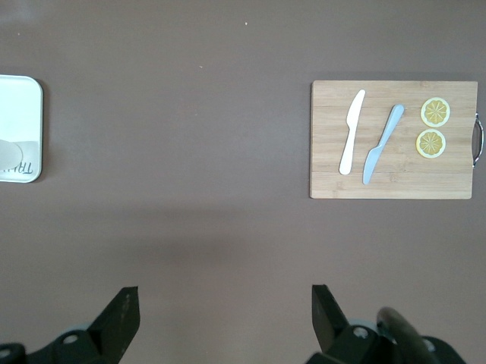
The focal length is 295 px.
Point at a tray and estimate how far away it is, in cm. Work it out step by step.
Pixel: (20, 106)
Opposite edges: (21, 75), (21, 183)
Size in pixels = 183 − 75 = 108 px
True size ≈ 22.1 cm
Depth = focal length × true size ÷ size in pixels = 295 × 22.1 ÷ 108 = 60.4 cm
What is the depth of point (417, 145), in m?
0.59
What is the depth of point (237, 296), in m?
0.63
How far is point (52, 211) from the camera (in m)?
0.62
